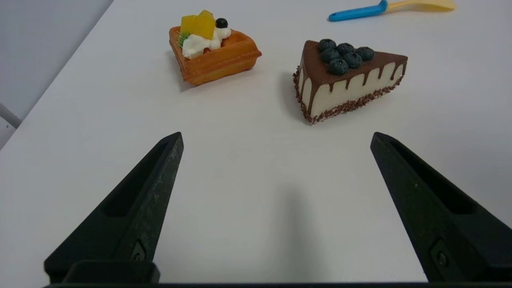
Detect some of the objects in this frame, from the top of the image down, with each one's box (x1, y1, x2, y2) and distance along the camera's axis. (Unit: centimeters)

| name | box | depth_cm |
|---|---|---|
| waffle with fruit | [169, 11, 262, 85] | 26.1 |
| chocolate blueberry cake slice | [293, 39, 408, 124] | 20.5 |

